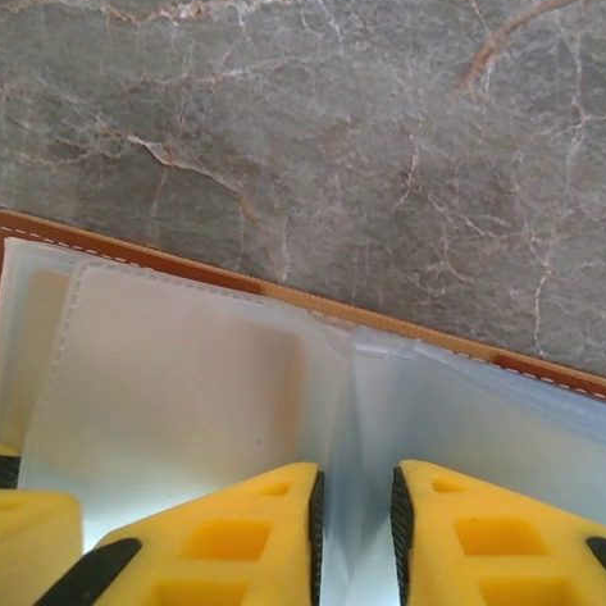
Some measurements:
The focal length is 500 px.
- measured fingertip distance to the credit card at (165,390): 0.041 meters
